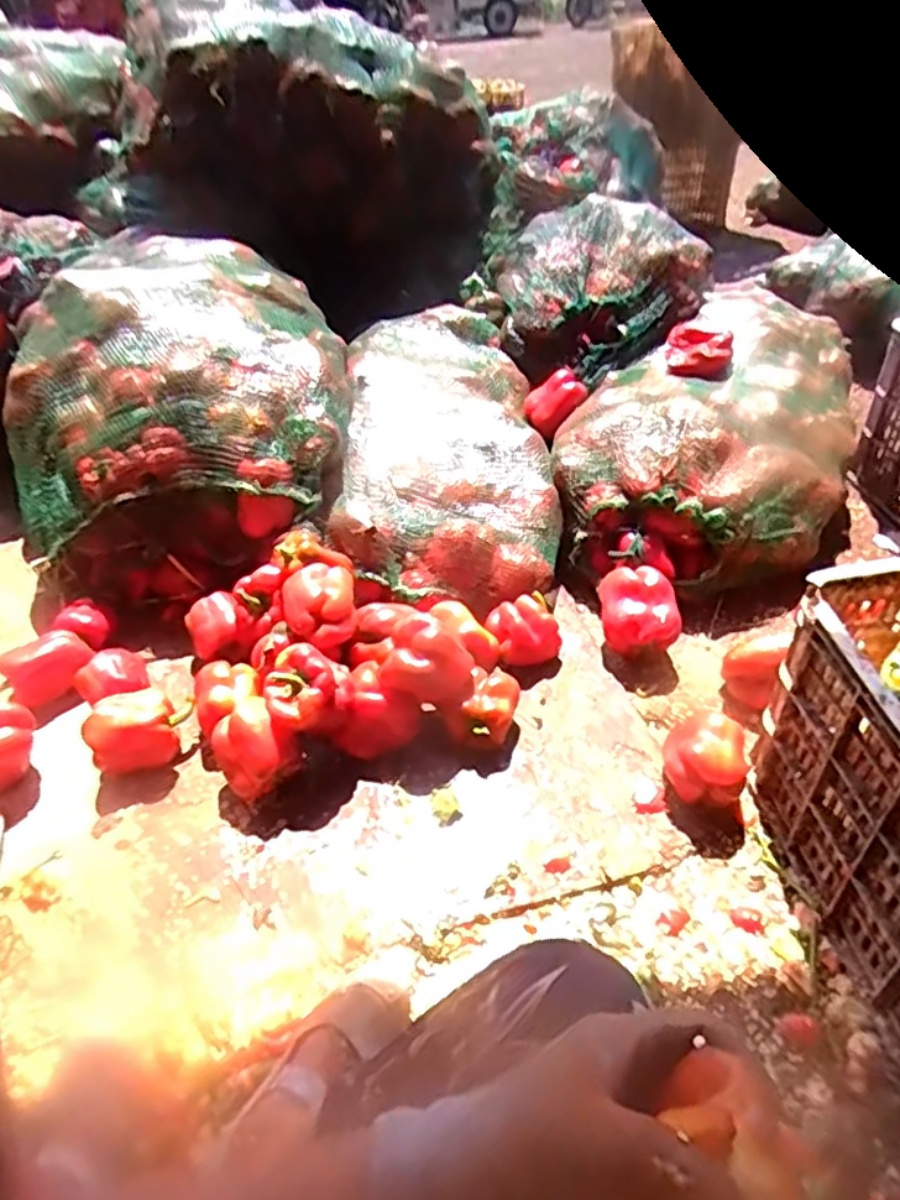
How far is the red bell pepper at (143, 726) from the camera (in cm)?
93.2
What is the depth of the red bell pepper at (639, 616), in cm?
104.7
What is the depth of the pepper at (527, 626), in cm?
104.5
